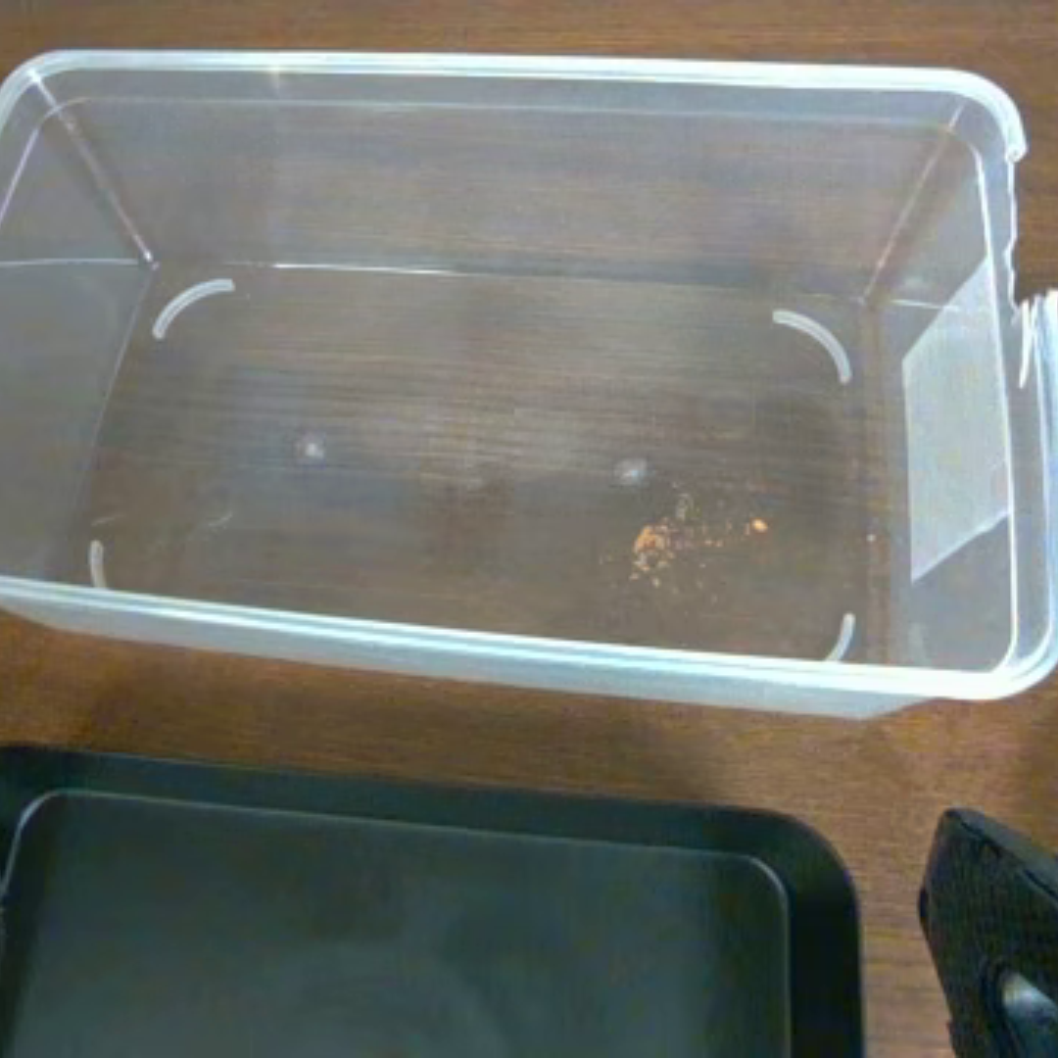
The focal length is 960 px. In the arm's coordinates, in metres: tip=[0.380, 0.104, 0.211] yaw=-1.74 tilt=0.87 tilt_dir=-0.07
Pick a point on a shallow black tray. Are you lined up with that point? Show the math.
Shallow black tray: pixel (263, 912)
Spot straight below the gripper: (548, 916)
Gap right in the picture ≈ -0.090 m
Gap up in the picture ≈ 0.001 m
Picture right, in the arm's axes = (cos(yaw), sin(yaw)) = (cos(-1.74), sin(-1.74)) = (-0.168, -0.986)
Picture up, in the arm's axes = (-sin(yaw), cos(yaw)) = (0.986, -0.168)
Move = gap right * picture right + gap up * picture up = -0.090 * (-0.168, -0.986) + 0.001 * (0.986, -0.168) = (0.016, 0.089) m
Target = tip + move = (0.380, 0.104) + (0.016, 0.089) = (0.396, 0.193) m
Length of the move = sqrt(0.016^2 + 0.089^2) = 0.090 m
Lined up (within 0.02 m)? 0.090 >= 0.02, so no
